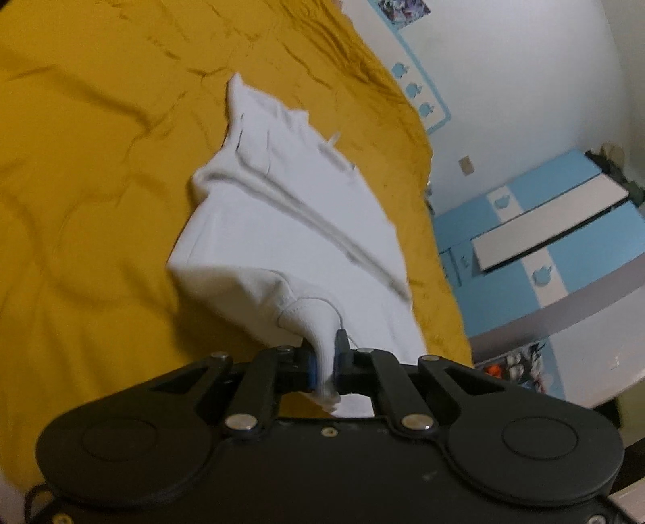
Q: Of the yellow quilted bedcover at [88, 169] and the blue-and-white cabinet at [556, 242], which has the smaller depth?
A: the yellow quilted bedcover
Q: How much extra distance from the camera does pixel [136, 57] have compared with pixel [94, 282]? Give it in mm.
A: 65 millimetres
Q: How far are the blue-and-white cabinet at [556, 242] and the yellow quilted bedcover at [88, 169] from each other? Give it in mm.
A: 2183 millimetres
